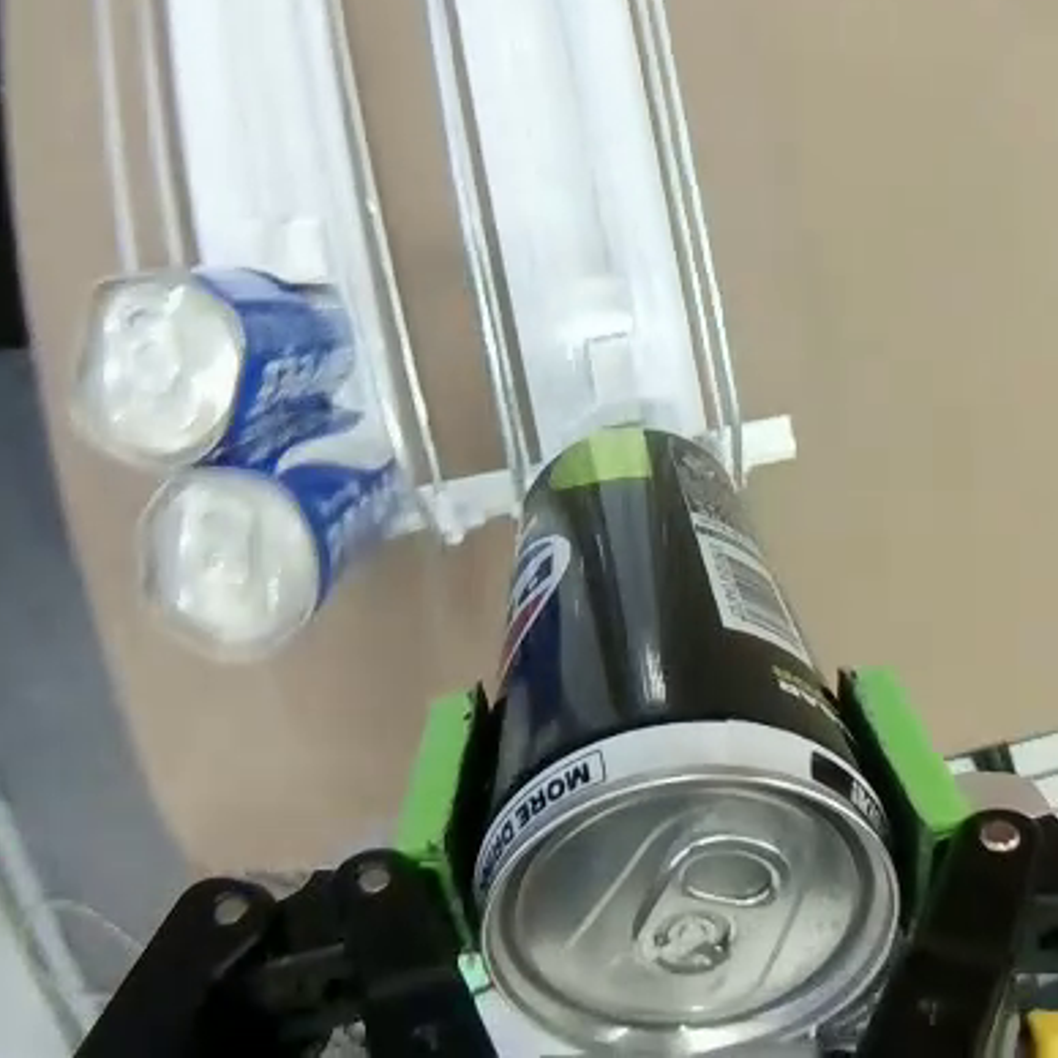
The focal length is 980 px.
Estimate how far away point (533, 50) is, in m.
0.354
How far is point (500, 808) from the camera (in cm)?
11.9
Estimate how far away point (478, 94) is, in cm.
35.5
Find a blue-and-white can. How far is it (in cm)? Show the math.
Pixel: (249, 552)
Edges: (251, 471), (303, 623)
Span in the image = sqrt((303 - 251)^2 + (623 - 471)^2) = 161 px
Physical span ≈ 4.2 cm
Depth = focal length * physical span / span in the image = 980 * 4.2 / 161 = 25.6 cm
